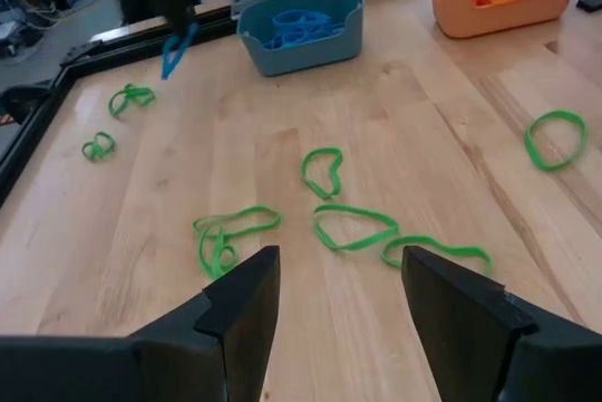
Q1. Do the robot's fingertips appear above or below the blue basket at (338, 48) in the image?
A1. below

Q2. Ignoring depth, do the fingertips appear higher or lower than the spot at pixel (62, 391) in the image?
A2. higher

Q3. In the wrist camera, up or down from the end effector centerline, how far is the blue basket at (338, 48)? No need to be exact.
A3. 8 cm up

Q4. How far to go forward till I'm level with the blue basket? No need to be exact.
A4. 37 cm

